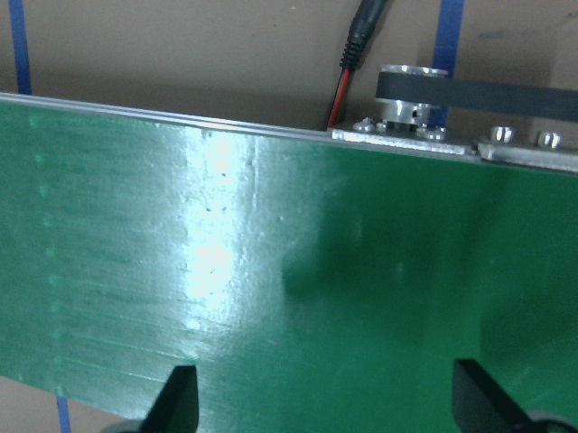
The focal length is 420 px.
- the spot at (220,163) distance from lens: 6 inches
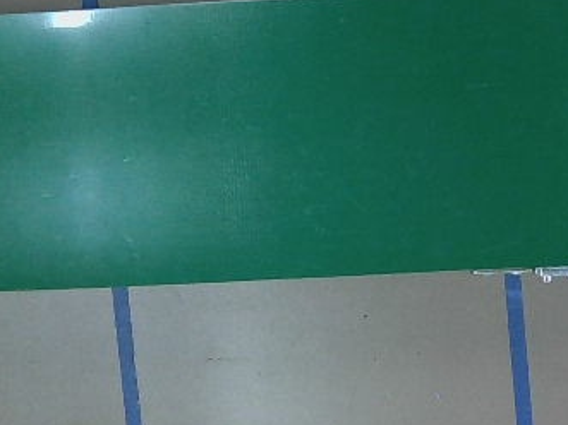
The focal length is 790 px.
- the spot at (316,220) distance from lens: 17 inches
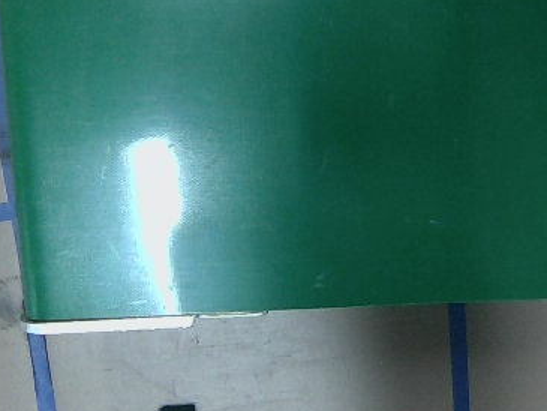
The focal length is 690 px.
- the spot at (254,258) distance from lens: 13 inches
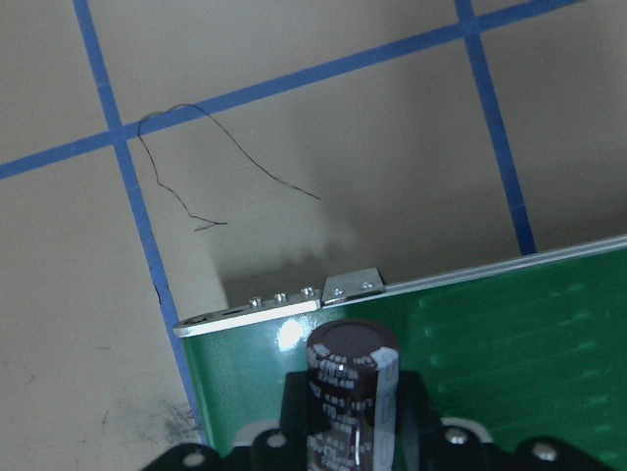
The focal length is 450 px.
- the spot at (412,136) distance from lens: 12 inches
